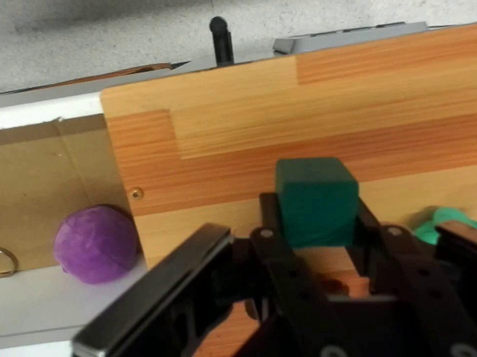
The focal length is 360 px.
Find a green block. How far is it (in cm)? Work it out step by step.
Location: (315, 182)
Edges: (279, 204), (358, 201)
Size in pixels = sqrt((358 - 279)^2 + (204 - 201)^2) = 79 px
Physical size: about 3.1 cm
Depth = focal length * physical size / size in pixels = 360 * 3.1 / 79 = 14.1 cm
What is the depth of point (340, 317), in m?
0.086
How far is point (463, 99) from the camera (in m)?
0.198
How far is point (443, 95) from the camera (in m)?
0.197
